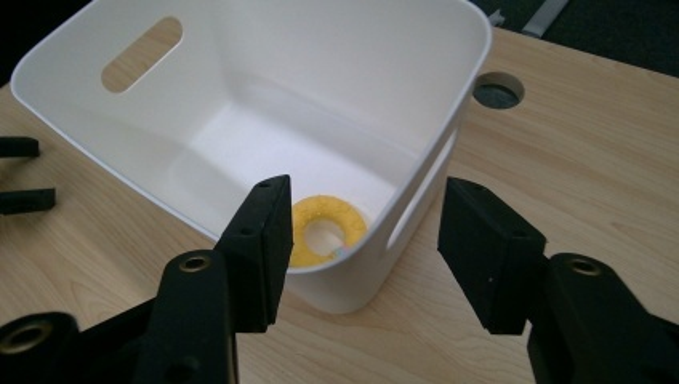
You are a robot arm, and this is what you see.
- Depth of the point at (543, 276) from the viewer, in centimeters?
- ~7.2 cm
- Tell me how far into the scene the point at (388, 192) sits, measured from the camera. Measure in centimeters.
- ~30.5 cm
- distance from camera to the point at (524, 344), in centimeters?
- ~23.8 cm
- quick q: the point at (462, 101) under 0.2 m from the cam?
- yes
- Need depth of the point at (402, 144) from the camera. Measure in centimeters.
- ~31.7 cm
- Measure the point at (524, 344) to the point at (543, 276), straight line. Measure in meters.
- ~0.206 m
